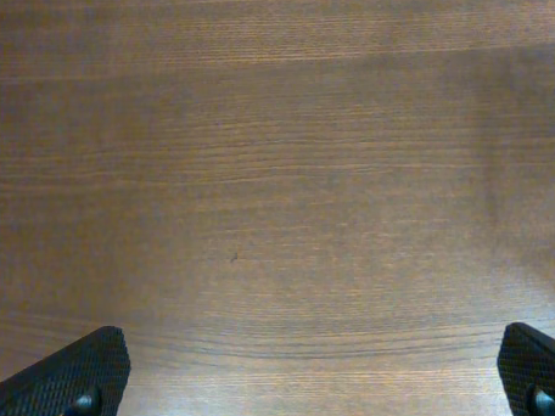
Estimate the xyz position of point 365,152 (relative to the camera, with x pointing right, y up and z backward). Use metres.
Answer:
(0.078, 0.049, -0.343)

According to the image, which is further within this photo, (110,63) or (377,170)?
(110,63)

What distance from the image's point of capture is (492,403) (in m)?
0.33

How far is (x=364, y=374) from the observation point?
344 millimetres

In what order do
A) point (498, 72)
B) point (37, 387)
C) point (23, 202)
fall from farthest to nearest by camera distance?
point (23, 202) → point (498, 72) → point (37, 387)

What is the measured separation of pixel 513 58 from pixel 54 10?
0.42 meters

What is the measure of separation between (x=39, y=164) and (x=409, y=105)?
347mm

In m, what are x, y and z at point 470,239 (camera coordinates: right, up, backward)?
(0.168, -0.027, -0.329)

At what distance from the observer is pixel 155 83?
14.74 inches

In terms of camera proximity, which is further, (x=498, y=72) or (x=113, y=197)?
(x=113, y=197)

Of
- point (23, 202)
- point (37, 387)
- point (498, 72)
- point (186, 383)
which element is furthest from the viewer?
point (23, 202)

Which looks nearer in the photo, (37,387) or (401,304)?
(37,387)

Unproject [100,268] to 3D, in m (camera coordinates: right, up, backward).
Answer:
(-0.163, -0.056, -0.383)

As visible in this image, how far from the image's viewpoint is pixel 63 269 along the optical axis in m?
0.39

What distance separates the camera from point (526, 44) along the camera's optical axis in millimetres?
321

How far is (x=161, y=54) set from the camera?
373mm

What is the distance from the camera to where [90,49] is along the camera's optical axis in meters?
0.38

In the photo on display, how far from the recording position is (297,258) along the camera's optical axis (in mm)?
353

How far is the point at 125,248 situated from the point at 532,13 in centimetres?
41.9

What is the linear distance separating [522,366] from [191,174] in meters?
0.32

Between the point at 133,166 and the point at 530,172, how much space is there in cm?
35.5

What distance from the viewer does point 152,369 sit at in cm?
37.5
